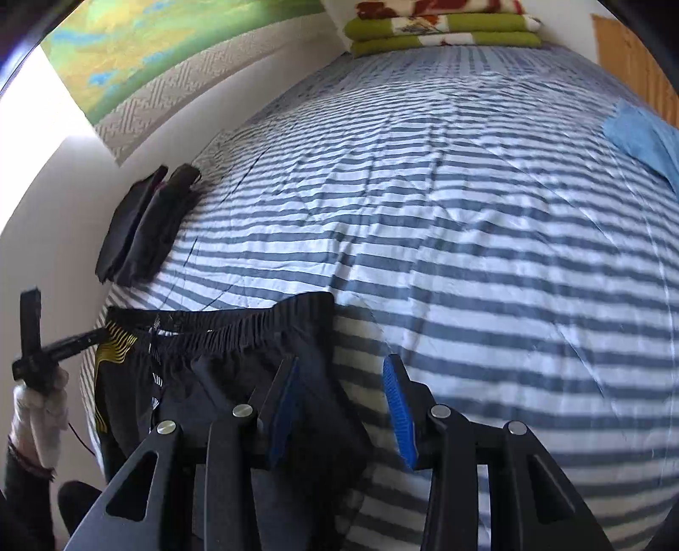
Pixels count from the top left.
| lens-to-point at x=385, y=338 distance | 16.9 centimeters |
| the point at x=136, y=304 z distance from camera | 36.0 centimeters |
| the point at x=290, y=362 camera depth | 10.5 centimeters |
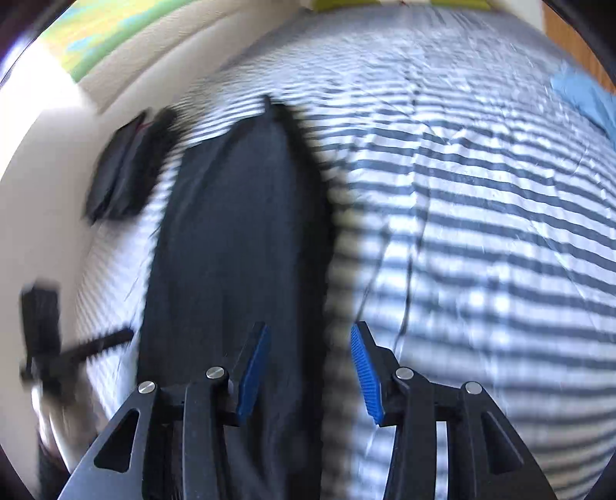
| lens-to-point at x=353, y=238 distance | 17.0 centimeters |
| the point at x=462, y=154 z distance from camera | 15.4 centimeters |
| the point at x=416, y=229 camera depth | 15.3 centimeters |
